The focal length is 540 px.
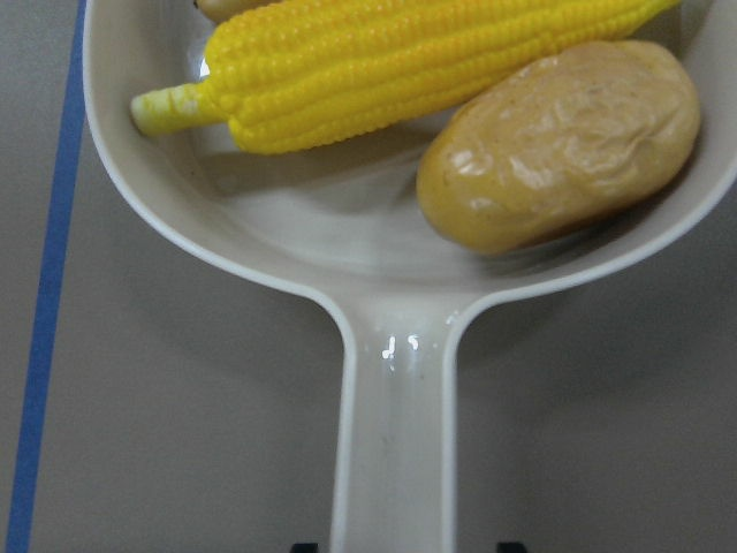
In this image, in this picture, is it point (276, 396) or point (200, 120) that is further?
point (276, 396)

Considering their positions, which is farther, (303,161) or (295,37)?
(303,161)

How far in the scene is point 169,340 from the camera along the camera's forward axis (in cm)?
21.8

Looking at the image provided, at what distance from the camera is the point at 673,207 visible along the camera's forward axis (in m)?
0.16

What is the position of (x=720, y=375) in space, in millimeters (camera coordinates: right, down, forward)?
(132, 36, 201)

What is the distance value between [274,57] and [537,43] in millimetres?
84

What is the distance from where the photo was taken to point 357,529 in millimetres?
149

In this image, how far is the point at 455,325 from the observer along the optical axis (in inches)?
6.17

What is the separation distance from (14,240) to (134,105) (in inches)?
3.59

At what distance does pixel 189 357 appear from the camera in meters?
0.22

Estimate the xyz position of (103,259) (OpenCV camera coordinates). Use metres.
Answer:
(-0.111, -0.008, 0.223)

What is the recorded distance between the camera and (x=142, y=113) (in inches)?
7.27

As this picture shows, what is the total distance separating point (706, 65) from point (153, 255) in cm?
22.0

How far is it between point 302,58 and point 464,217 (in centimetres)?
7.1

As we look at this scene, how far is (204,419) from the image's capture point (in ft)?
0.71

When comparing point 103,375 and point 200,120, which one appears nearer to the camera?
point 200,120

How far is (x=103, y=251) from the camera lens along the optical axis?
223mm

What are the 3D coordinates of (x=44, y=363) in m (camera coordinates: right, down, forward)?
(-0.135, 0.035, 0.222)

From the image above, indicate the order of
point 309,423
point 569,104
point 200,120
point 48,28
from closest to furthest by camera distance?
point 569,104
point 200,120
point 309,423
point 48,28

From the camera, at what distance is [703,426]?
0.656 ft

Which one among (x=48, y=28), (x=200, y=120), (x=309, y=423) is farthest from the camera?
(x=48, y=28)

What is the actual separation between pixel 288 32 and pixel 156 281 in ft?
0.37

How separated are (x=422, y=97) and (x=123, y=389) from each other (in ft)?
0.54
